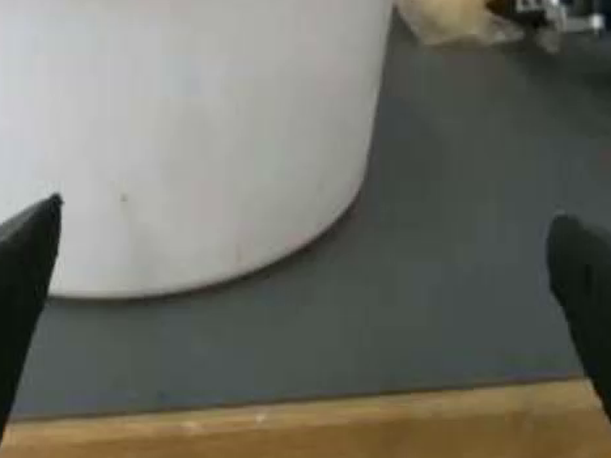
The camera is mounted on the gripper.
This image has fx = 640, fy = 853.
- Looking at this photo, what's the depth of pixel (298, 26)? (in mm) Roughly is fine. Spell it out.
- One hundred ninety-five millimetres.
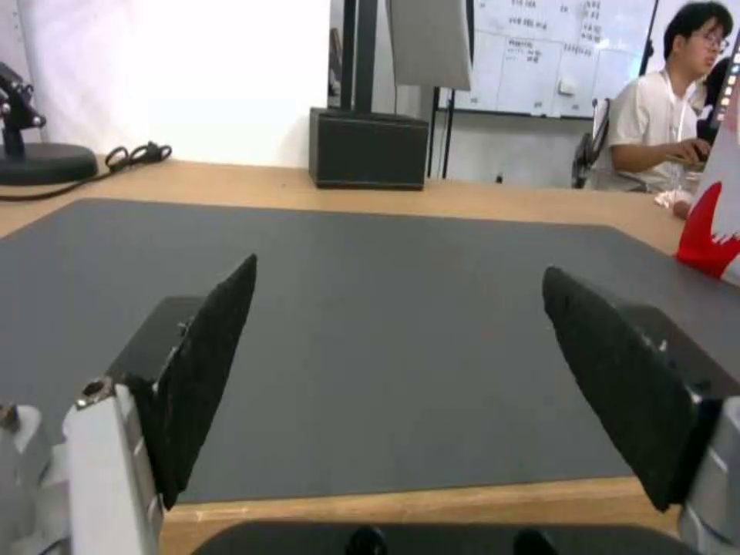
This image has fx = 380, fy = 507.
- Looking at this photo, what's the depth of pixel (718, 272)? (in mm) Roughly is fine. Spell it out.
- Four hundred forty-six millimetres.
